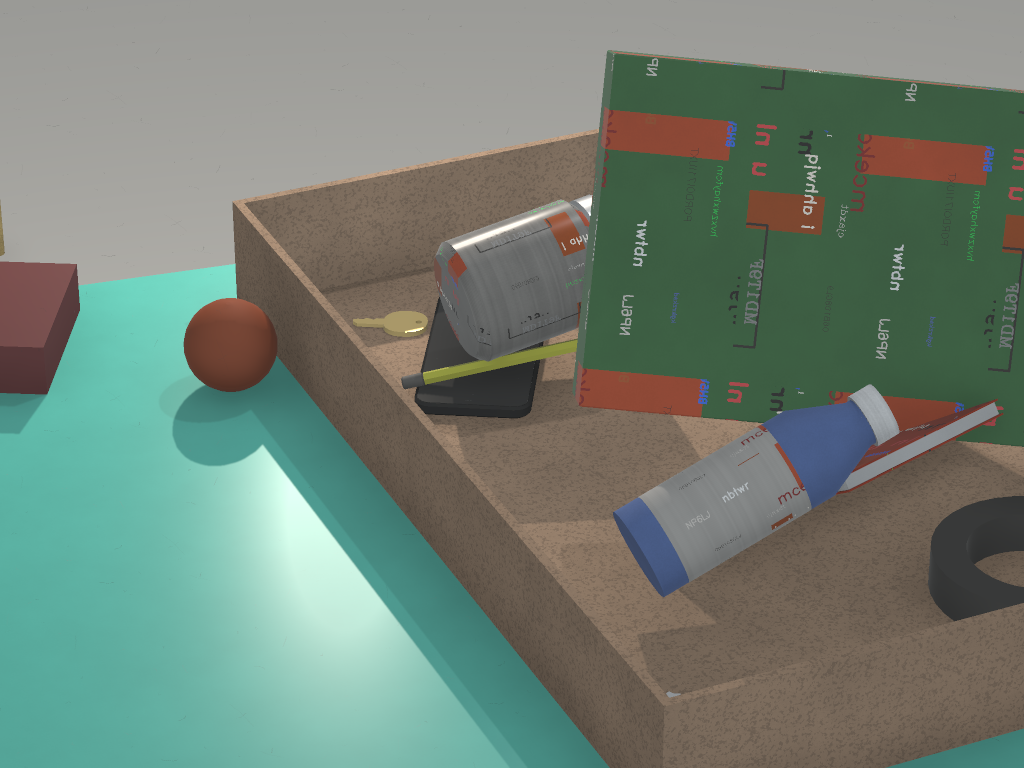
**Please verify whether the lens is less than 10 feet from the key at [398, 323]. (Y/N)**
Y

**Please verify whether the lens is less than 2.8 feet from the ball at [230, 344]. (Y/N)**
N

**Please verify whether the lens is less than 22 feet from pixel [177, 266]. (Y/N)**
Y

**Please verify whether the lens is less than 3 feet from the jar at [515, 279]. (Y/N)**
N

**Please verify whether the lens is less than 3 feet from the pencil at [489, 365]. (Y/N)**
N

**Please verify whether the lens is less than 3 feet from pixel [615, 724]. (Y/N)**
N

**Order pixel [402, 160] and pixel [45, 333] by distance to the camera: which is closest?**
Pixel [45, 333]

